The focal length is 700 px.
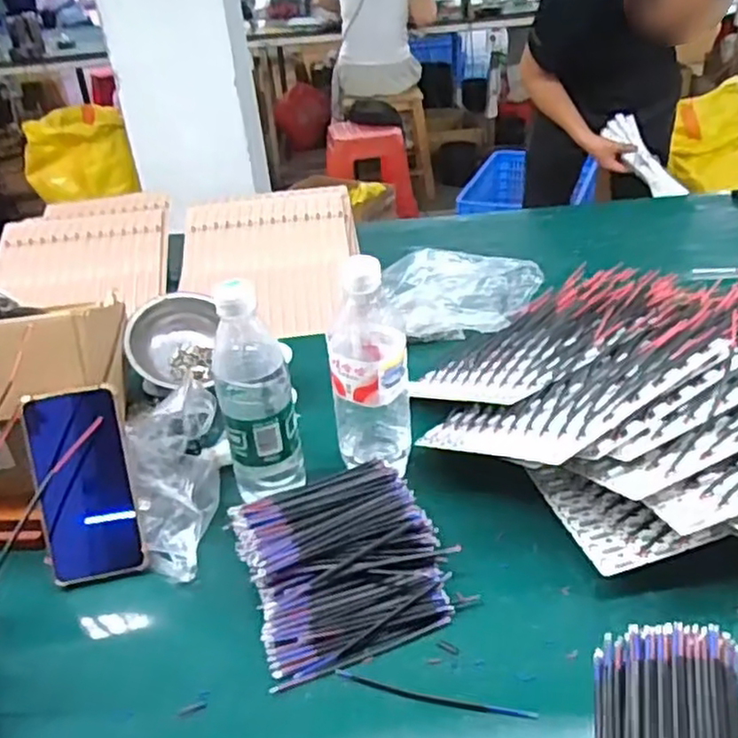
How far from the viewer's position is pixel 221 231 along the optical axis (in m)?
1.018

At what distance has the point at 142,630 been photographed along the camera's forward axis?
57.1cm

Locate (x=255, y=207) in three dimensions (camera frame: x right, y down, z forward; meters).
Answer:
(-0.168, -0.239, 1.038)

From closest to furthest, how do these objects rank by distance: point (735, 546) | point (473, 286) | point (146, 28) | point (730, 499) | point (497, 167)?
point (730, 499), point (735, 546), point (473, 286), point (146, 28), point (497, 167)

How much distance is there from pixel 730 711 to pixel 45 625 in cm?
51.8

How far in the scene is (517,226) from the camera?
1.240 metres

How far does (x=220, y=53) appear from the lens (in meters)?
1.953

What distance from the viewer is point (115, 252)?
1046 millimetres

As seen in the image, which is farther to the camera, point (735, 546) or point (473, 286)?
point (473, 286)

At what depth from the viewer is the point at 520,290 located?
855 mm

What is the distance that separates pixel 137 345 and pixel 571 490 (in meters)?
0.471

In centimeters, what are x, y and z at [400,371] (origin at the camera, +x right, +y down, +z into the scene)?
(2.8, 0.2, 62.2)

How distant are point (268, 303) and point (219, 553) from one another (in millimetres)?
425

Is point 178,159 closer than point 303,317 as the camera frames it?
No

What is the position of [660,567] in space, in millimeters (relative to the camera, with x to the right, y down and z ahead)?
(230, 157, 555)

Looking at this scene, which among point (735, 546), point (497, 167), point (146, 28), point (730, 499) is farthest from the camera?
point (497, 167)

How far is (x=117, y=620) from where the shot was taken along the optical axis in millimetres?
569

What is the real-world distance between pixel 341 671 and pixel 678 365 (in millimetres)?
383

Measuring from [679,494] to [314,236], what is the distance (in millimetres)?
658

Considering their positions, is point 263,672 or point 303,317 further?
point 303,317

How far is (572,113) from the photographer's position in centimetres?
165.2

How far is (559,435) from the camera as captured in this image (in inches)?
22.77

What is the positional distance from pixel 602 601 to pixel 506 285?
0.422 m
